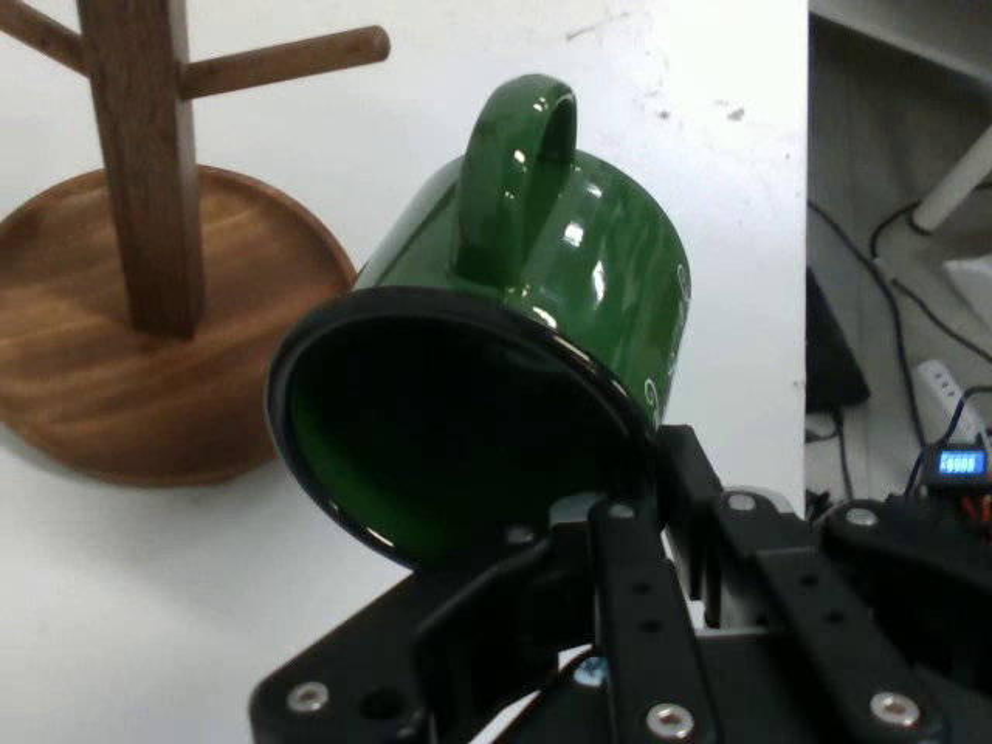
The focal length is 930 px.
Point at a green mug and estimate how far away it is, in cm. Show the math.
Pixel: (487, 378)
Opposite edges: (361, 538), (650, 199)
Apparent size = √((650 − 361)² + (538 − 199)²) = 445 px
Real size ≈ 10.5 cm
Distance = focal length × real size ÷ apparent size = 930 × 10.5 ÷ 445 = 21.9 cm
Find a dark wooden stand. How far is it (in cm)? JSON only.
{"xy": [132, 368], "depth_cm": 35.9}
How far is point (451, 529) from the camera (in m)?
0.230
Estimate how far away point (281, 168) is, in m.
0.444
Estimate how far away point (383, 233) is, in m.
0.441
